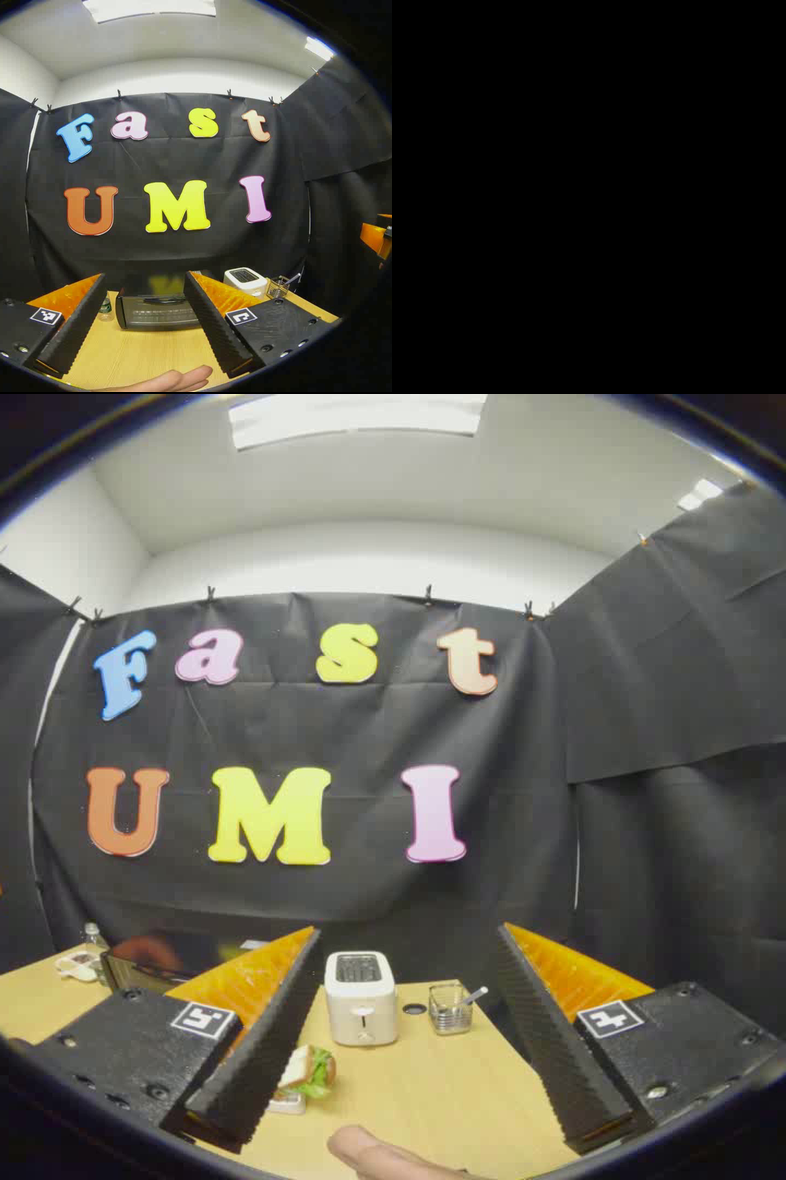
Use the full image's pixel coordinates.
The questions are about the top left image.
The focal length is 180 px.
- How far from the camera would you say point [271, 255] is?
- 91.0 centimeters
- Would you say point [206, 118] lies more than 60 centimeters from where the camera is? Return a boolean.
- true
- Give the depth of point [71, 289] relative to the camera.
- 8.7 centimeters
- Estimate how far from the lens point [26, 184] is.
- 63.9 centimeters
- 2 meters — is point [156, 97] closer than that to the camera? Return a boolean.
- true
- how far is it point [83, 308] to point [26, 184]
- 106.7 centimeters
